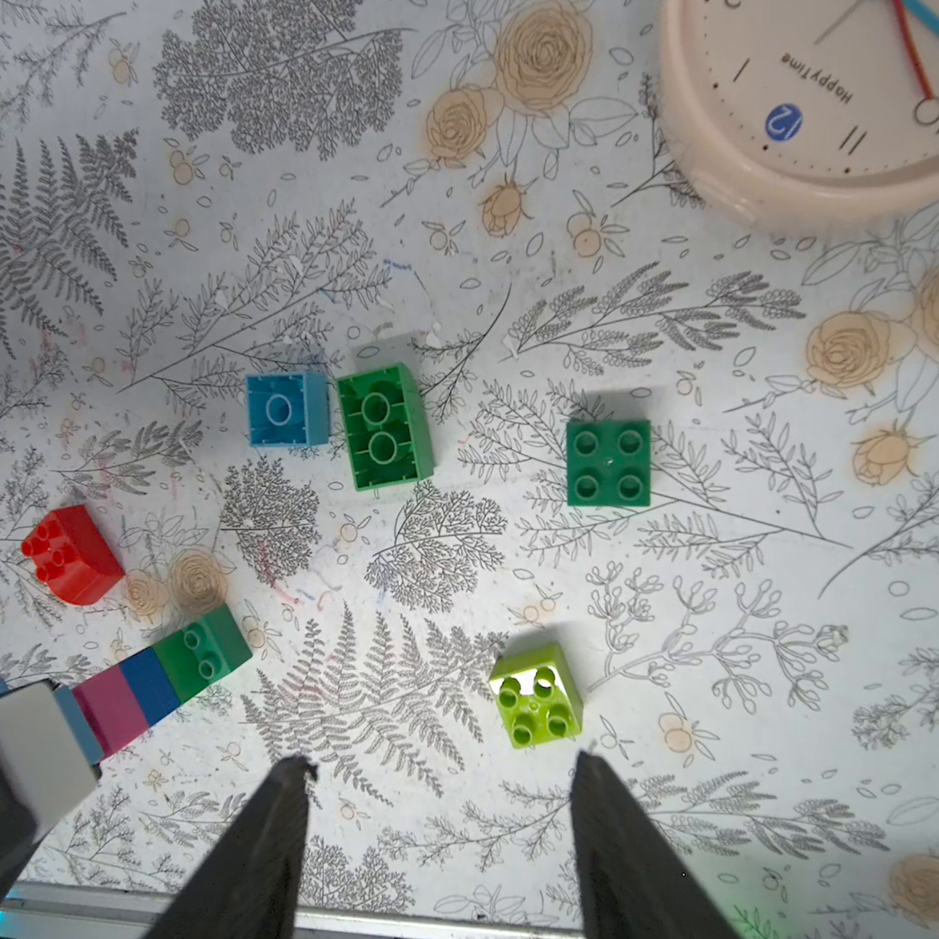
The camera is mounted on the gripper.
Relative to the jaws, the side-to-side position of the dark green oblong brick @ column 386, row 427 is 25 millimetres to the left.
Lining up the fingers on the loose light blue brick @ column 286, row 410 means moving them 73 millimetres to the left and 2 millimetres up.
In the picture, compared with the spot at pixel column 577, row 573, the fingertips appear lower.
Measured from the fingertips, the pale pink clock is 221 millimetres away.
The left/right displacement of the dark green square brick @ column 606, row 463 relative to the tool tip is 64 millimetres to the right.
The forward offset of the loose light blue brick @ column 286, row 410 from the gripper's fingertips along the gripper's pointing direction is 175 millimetres.
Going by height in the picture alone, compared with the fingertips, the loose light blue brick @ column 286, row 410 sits higher.
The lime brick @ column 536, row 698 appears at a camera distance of 231 millimetres.
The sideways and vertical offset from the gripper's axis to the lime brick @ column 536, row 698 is 40 millimetres to the right and 94 millimetres down.
